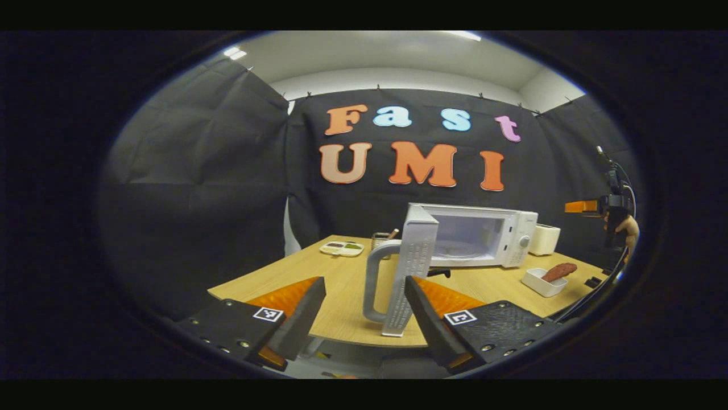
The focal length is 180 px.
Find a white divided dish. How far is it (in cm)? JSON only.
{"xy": [339, 248], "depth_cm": 74.1}
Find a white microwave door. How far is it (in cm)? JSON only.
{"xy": [412, 267], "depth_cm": 18.8}
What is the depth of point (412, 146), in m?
0.967
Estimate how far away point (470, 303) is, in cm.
8.6
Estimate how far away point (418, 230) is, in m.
0.178
